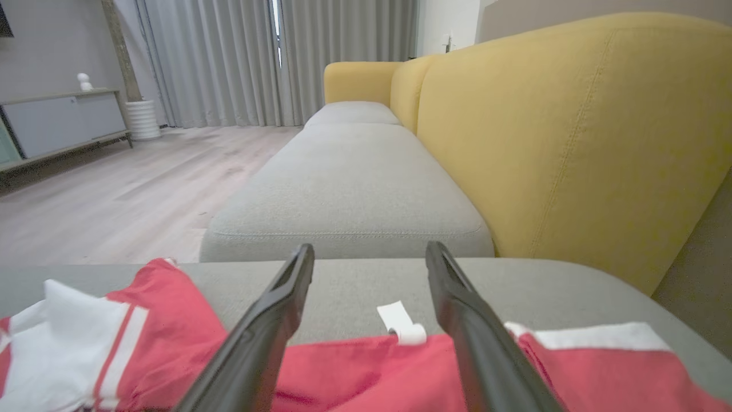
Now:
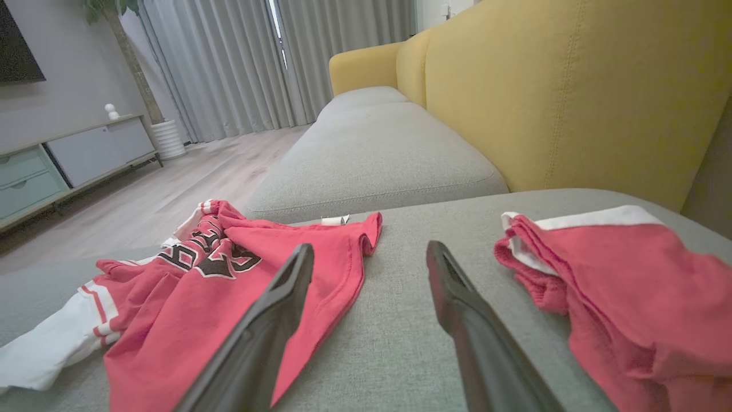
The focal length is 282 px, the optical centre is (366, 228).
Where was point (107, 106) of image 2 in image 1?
[80, 76]
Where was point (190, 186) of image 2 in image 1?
[158, 175]
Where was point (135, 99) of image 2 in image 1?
[113, 73]
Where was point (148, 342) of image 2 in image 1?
out of view
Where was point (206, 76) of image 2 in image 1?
[194, 60]
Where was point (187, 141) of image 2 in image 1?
[164, 123]
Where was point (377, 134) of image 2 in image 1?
[365, 160]
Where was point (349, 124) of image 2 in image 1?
[336, 142]
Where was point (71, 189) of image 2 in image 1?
[23, 159]
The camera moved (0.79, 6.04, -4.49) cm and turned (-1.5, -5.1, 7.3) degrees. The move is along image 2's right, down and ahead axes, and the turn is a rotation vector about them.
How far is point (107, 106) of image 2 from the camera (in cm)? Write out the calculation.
In image 1: (80, 76)
Lens distortion: too large to triangulate
Estimated depth ≈ 234.9 cm
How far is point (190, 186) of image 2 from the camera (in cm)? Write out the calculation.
In image 1: (158, 175)
Lens distortion: small
Without the rotation = (158, 175) rotated by (1.5, 5.1, -7.3) degrees = (189, 195)
Parallax in y = 195 - 186 = 9 px, too small to triangulate
Estimated depth ≈ 195.6 cm
